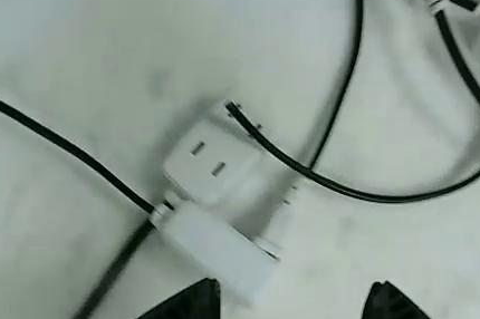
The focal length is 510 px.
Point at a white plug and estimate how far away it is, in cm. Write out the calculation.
Position in the image: (214, 157)
Opposite edges: (176, 191), (242, 129)
Apparent size = sqrt((242 - 176)^2 + (191 - 129)^2) = 91 px
Physical size: about 4.3 cm
Depth = focal length * physical size / apparent size = 510 * 4.3 / 91 = 24.1 cm
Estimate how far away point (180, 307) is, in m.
0.121
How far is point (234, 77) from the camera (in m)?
0.249
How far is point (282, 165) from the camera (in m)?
0.242
